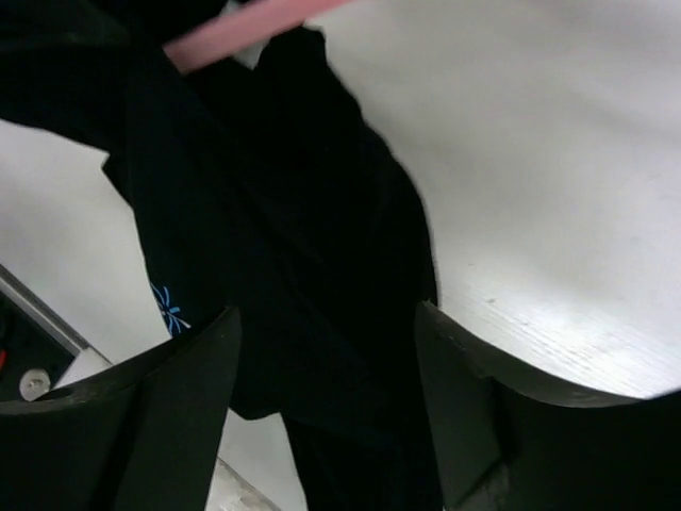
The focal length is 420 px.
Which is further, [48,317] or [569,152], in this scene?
[48,317]

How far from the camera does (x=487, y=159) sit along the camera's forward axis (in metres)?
0.381

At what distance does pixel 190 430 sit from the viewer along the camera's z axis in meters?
0.099

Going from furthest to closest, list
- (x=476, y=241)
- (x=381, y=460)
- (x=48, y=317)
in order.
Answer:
(x=48, y=317), (x=476, y=241), (x=381, y=460)

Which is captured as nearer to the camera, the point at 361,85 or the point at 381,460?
the point at 381,460

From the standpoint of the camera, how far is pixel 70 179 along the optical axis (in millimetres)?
441

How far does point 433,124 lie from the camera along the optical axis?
1.301ft

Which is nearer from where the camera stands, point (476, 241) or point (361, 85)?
point (476, 241)

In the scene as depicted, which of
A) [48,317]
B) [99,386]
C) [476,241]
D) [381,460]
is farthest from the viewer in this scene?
[48,317]

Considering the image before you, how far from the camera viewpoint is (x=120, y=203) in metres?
0.426

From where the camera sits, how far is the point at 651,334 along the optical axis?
0.328 metres

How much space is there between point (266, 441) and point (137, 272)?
0.662 ft

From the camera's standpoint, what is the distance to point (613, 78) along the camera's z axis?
14.99 inches

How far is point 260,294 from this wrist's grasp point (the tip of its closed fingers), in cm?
18.0

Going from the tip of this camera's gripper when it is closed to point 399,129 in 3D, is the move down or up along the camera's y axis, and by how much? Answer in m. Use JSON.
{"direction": "up", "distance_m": 0.142}

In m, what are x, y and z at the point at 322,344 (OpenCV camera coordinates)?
(-0.015, 0.066, 0.325)

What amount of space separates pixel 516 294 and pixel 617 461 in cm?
32.8

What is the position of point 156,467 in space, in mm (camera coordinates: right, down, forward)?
(-37, 41, 82)

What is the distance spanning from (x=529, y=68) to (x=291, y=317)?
0.321 m

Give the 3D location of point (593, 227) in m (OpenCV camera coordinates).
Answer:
(0.213, -0.026, 0.354)

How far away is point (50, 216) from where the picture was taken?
43.4 cm

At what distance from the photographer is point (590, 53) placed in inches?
15.34

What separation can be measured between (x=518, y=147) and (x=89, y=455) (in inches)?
15.58

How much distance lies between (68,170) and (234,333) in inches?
16.33

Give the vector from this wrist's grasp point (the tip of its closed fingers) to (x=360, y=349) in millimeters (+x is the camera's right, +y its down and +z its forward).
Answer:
(19, 52, 178)

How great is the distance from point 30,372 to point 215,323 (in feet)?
1.268

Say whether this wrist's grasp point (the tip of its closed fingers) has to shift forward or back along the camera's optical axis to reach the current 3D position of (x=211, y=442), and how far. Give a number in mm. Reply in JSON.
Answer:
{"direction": "back", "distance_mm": 36}
